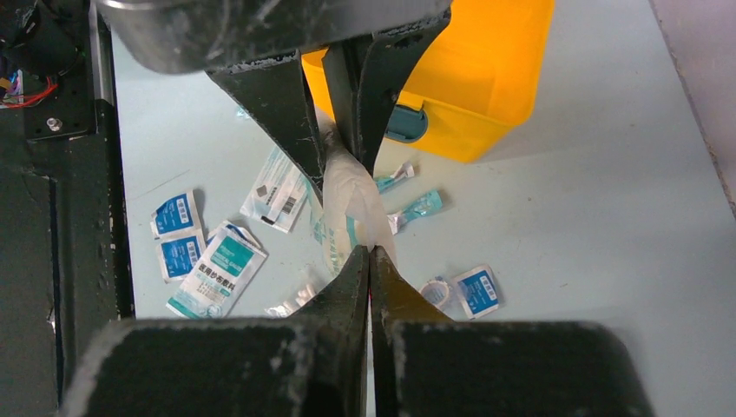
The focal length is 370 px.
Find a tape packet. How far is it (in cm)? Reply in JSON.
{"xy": [213, 286], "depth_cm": 39.5}
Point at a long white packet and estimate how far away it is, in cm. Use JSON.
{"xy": [356, 226], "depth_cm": 14.2}
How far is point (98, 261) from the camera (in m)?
0.395
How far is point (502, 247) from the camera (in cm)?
42.7
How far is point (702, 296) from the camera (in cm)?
42.9
